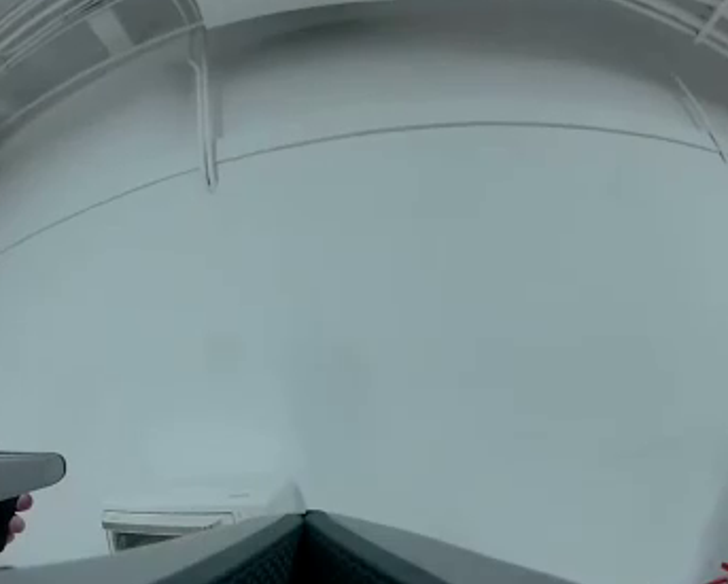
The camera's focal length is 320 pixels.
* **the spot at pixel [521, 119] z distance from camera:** 49.3in.
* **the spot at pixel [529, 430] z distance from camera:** 33.1in.
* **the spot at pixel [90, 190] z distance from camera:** 45.3in.
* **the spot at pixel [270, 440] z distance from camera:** 32.3in.
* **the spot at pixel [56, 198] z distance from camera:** 45.2in.
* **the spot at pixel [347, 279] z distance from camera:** 39.1in.
